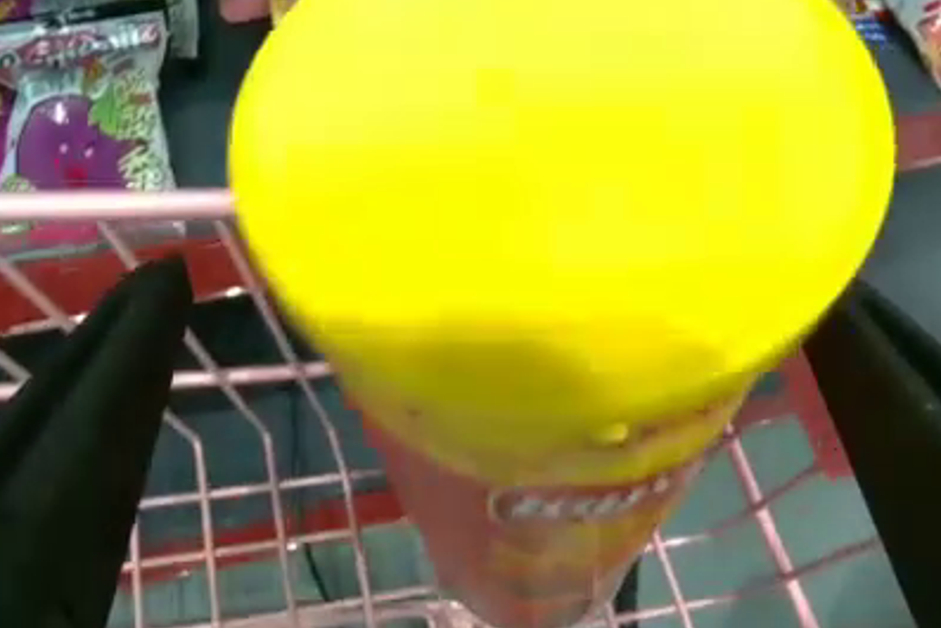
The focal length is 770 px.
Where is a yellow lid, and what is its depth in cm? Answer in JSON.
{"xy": [562, 143], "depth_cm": 8.2}
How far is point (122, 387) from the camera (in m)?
0.10
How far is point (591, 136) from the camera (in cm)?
8.2
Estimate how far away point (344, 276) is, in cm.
7.9
